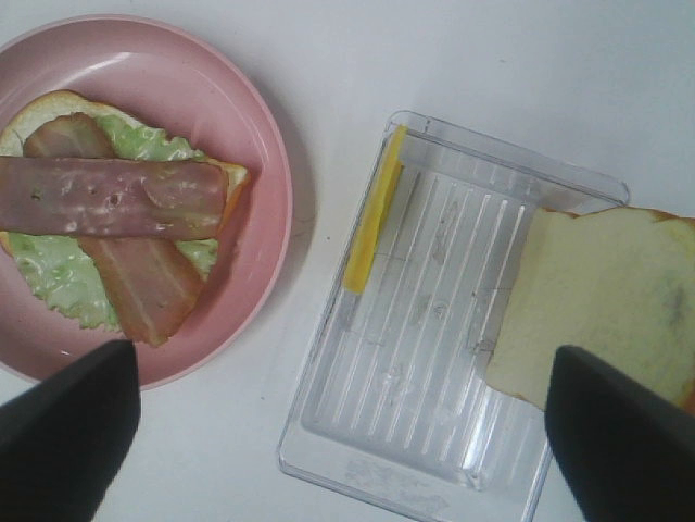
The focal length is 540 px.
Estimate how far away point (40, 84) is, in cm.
31.8
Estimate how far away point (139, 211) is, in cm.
29.3
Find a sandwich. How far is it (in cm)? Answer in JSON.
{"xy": [116, 211], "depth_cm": 29.3}
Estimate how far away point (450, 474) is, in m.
0.322
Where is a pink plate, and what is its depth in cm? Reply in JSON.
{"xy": [141, 65], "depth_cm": 32.1}
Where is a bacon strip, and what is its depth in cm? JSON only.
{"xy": [153, 285], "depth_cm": 29.4}
